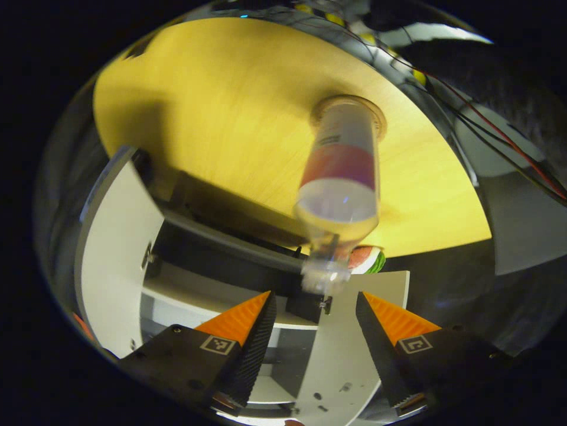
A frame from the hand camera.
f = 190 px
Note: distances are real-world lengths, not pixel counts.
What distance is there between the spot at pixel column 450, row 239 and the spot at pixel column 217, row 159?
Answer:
24.8 inches
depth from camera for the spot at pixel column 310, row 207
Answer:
4.3 inches
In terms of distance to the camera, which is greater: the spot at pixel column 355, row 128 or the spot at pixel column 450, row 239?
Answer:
The spot at pixel column 450, row 239
